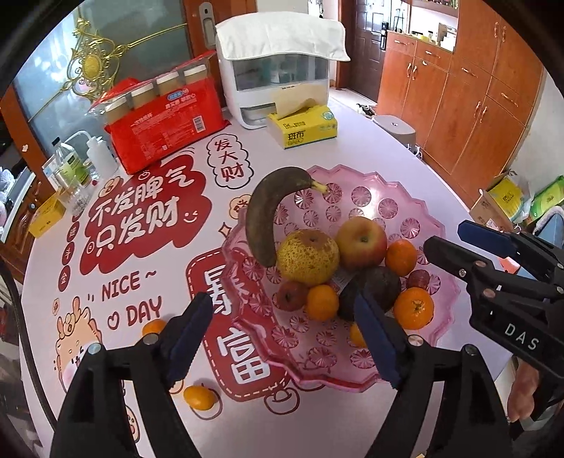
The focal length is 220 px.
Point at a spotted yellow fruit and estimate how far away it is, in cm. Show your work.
Position in the image: (308, 255)
Edges: (279, 247), (337, 265)
Apparent span = √((337 - 279)² + (265 - 247)²) = 61 px
Real span ≈ 6.7 cm
Distance from the camera = focal length × real span / apparent span = 220 × 6.7 / 61 = 24.2 cm
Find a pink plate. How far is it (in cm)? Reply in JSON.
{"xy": [316, 352], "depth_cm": 18.9}
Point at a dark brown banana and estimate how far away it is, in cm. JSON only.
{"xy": [282, 181], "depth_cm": 24.8}
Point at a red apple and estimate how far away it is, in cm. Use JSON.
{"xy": [361, 239], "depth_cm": 24.3}
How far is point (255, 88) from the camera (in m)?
0.389
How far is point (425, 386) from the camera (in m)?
0.047
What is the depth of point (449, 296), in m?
0.183
